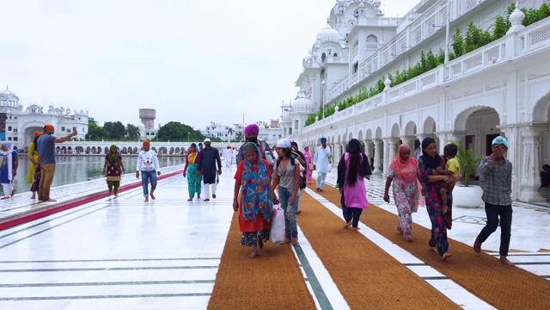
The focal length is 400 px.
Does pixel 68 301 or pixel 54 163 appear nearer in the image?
pixel 68 301

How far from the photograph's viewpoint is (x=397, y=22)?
35.7 meters

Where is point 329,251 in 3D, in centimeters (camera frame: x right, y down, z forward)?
(69, 121, 506)

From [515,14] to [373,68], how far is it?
23.2 metres

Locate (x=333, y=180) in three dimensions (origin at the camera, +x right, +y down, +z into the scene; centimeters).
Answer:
(253, 109, 1717)

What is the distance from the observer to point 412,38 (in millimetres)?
25219

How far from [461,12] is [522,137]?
12617 millimetres

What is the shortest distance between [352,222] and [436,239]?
187 cm

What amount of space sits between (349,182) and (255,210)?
7.03 feet

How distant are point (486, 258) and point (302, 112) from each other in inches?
2110

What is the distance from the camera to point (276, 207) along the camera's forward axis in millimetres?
4980

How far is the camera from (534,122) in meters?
9.09

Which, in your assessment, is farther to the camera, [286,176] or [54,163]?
[54,163]

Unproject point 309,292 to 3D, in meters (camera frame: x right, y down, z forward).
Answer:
(0.31, 1.24, 3.61)

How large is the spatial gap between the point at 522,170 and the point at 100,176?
1866cm

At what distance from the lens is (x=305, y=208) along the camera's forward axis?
8.70 metres

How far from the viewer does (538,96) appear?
8.79 metres

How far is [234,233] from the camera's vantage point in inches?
243

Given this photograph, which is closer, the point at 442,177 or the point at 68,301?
the point at 68,301

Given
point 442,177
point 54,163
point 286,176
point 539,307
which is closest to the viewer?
point 539,307

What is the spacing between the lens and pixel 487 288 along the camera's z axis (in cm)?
371

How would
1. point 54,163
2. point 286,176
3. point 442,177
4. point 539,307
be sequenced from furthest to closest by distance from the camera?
point 54,163 > point 286,176 > point 442,177 > point 539,307

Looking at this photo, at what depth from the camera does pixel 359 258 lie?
4.70 m
